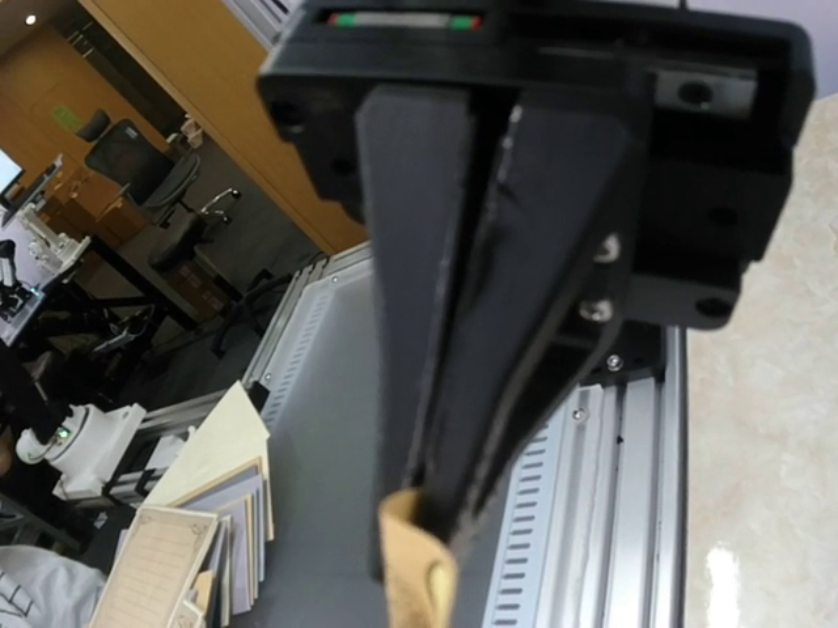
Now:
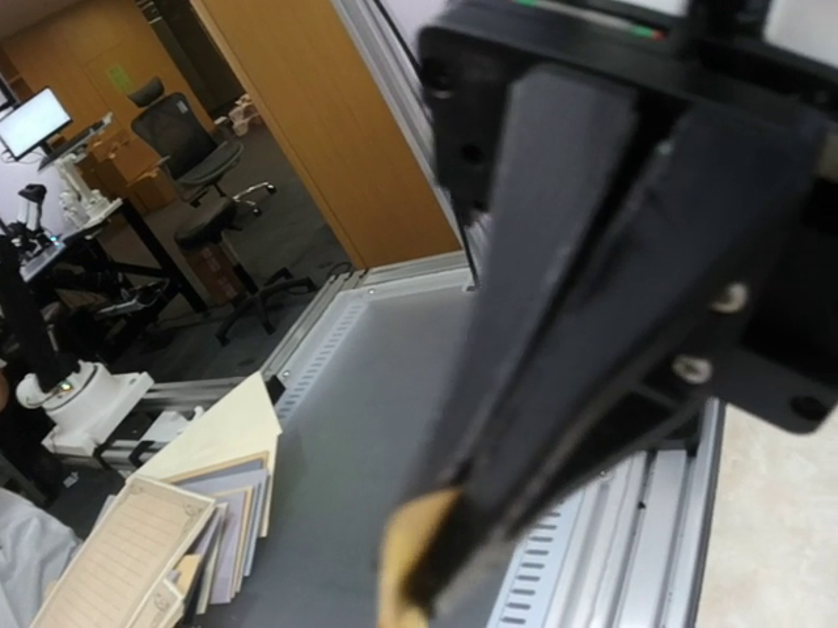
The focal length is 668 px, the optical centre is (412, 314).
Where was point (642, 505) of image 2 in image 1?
[620, 439]
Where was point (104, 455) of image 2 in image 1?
[112, 492]
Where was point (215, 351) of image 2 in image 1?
[213, 365]
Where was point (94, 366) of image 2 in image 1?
[86, 408]
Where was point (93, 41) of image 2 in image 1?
[31, 86]
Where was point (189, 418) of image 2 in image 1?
[185, 439]
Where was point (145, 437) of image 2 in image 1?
[148, 466]
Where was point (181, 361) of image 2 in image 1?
[182, 382]
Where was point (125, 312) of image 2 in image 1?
[118, 345]
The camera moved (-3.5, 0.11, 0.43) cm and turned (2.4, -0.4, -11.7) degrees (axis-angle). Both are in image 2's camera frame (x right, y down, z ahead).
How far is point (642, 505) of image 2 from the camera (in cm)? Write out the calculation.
Match in image 1: (620, 439)
Lens distortion: too large to triangulate
Depth ≈ 44.9 cm
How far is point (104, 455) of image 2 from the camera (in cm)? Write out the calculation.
Match in image 1: (112, 492)
Lens distortion: too large to triangulate
Depth ≈ 85.1 cm
